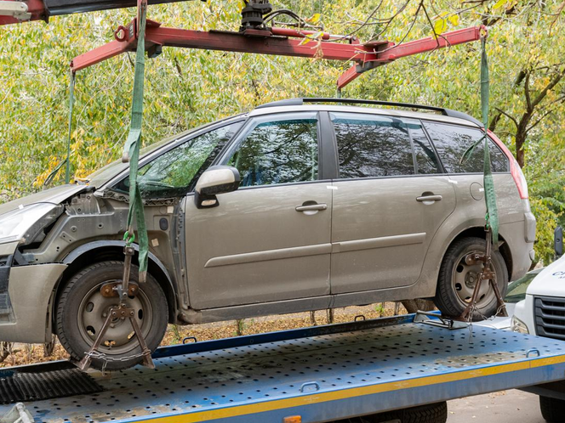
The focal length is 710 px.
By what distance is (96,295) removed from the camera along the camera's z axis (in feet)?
13.7

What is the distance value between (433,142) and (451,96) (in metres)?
7.50

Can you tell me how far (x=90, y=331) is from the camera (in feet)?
13.5

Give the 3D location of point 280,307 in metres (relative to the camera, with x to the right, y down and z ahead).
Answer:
(-0.01, 0.64, 4.67)

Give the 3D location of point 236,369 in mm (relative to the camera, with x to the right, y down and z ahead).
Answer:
(-318, 1107, 4903)

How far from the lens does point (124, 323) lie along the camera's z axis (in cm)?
419

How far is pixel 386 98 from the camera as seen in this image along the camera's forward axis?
1294cm

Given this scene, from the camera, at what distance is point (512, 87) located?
42.5 ft

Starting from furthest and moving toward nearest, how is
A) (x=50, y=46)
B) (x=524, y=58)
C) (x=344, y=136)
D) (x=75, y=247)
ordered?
(x=524, y=58), (x=50, y=46), (x=344, y=136), (x=75, y=247)

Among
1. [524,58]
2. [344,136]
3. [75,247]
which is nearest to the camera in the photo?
[75,247]

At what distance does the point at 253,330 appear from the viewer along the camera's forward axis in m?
12.1

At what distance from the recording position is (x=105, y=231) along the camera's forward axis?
166 inches

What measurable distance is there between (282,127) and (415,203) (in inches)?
43.4

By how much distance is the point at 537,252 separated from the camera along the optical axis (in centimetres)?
1491

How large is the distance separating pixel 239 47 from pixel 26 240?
2.13 metres

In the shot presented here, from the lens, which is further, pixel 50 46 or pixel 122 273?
pixel 50 46

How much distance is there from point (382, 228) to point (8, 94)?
6.49 m

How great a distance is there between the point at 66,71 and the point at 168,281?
5539 millimetres

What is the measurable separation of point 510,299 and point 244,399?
22.1 feet

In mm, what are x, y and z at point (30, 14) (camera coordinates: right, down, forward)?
(-1457, -1136, 4106)

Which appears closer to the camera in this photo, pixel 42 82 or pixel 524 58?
pixel 42 82

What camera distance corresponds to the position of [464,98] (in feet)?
41.0

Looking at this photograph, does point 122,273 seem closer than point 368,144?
Yes
